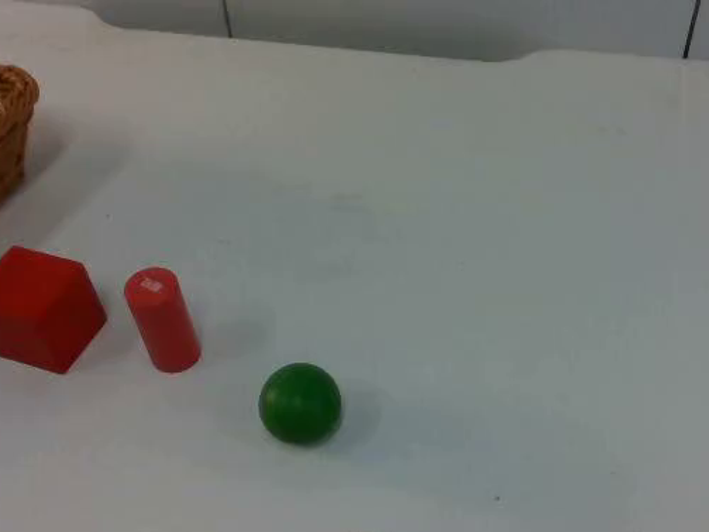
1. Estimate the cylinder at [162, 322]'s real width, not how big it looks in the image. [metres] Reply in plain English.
The real width of the cylinder at [162, 322] is roughly 0.028 metres.
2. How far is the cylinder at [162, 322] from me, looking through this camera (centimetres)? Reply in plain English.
The distance from the camera to the cylinder at [162, 322] is 47.2 centimetres.
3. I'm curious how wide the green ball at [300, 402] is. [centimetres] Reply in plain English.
A grasp on the green ball at [300, 402] requires a jaw opening of about 4.4 centimetres.
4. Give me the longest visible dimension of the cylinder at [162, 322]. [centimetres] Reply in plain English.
The actual length of the cylinder at [162, 322] is close to 6.6 centimetres.
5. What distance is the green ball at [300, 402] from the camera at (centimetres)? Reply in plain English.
The depth of the green ball at [300, 402] is 44.7 centimetres.
